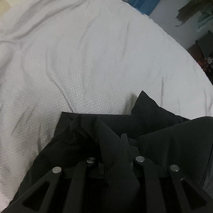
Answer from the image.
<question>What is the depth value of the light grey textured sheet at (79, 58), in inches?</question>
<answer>Roughly 12.3 inches.</answer>
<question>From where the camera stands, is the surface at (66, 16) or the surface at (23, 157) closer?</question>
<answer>The surface at (23, 157).</answer>
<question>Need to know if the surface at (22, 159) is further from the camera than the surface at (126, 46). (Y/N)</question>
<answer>N.</answer>
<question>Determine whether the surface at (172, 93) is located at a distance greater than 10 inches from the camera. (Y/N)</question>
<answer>Y.</answer>
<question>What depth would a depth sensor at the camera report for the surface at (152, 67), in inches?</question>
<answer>Roughly 15.9 inches.</answer>
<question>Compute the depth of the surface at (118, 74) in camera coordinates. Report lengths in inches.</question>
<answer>Roughly 13.5 inches.</answer>
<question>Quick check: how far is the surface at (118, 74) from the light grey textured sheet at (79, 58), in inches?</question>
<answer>Roughly 5.2 inches.</answer>
